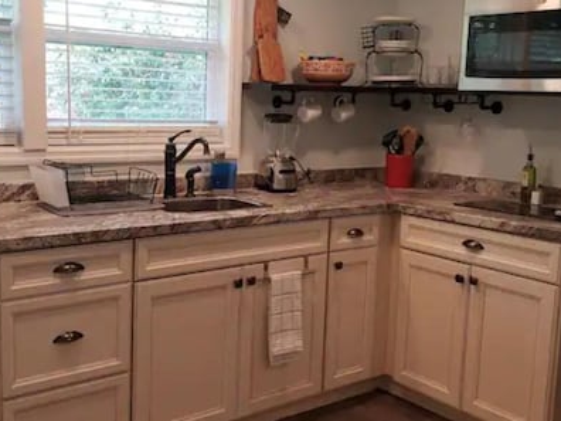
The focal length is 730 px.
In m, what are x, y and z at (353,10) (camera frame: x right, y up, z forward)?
(0.37, 1.01, 3.69)

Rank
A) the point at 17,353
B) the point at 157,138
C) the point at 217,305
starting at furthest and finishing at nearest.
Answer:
the point at 157,138, the point at 217,305, the point at 17,353

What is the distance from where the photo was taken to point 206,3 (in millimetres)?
3255

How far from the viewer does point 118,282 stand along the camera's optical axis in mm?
2356

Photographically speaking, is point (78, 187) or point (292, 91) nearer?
point (78, 187)

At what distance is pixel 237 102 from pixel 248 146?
0.74 feet

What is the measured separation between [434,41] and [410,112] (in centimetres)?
39

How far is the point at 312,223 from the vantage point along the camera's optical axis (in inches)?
114

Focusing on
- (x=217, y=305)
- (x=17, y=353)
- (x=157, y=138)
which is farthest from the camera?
(x=157, y=138)

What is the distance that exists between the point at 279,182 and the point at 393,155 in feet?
2.34

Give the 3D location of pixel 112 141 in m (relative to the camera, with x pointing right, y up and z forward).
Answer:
(-0.70, 0.29, 3.00)

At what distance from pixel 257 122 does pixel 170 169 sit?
24.0 inches

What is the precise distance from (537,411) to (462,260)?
0.62 meters

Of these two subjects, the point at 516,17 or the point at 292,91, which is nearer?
the point at 516,17

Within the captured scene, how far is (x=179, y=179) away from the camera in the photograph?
315 cm

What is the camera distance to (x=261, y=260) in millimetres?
2738

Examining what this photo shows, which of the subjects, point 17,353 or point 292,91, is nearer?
point 17,353

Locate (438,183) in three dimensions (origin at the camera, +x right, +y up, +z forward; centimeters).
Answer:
(79, 14, 367)

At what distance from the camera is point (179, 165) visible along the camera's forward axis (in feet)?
10.4

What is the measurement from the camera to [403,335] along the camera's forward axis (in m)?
3.18

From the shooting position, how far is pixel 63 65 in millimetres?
2857

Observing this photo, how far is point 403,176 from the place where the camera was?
364cm

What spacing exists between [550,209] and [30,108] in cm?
216
